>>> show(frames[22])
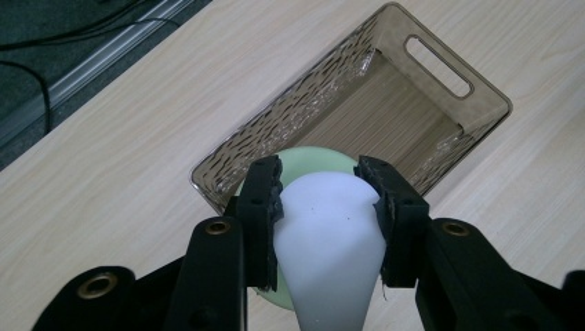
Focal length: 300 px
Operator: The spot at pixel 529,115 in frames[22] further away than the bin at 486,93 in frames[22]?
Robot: yes
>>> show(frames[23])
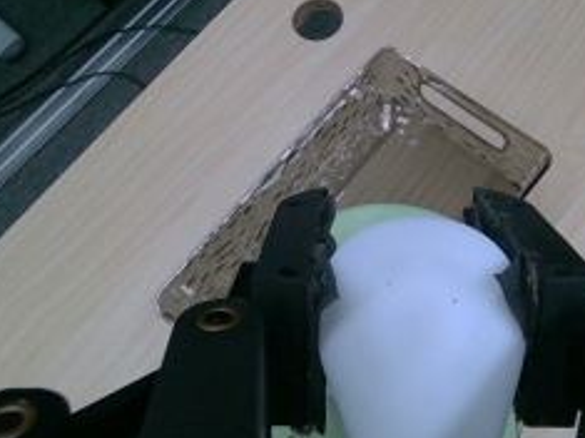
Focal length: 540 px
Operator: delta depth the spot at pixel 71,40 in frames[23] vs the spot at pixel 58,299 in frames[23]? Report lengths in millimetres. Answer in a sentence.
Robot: It's 973 mm deeper.
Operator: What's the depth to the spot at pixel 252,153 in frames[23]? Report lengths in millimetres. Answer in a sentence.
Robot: The camera is 497 mm from the spot at pixel 252,153 in frames[23].
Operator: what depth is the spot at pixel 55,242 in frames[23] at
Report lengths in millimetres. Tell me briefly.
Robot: Estimated at 509 mm.
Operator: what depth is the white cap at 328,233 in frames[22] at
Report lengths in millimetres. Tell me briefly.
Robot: 83 mm, roughly.
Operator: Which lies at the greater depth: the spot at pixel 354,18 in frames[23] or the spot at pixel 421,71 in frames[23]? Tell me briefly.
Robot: The spot at pixel 354,18 in frames[23], I'd say.
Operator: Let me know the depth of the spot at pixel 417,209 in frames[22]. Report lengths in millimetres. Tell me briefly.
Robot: Roughly 79 mm.
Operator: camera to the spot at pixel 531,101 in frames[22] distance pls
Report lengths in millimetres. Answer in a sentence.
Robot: That's 349 mm.
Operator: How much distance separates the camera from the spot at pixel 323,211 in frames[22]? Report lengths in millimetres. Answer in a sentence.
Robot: Its depth is about 89 mm.
